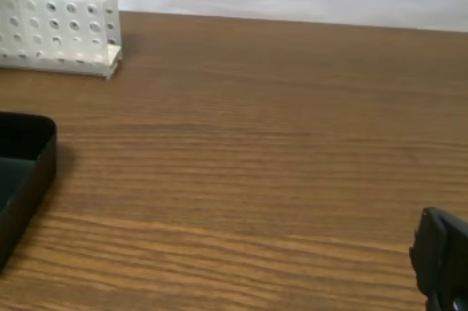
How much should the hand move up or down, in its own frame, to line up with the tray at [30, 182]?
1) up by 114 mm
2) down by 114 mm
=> 2
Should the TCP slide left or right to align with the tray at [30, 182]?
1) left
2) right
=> 1
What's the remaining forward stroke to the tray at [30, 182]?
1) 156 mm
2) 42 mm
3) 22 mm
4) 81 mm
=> 1
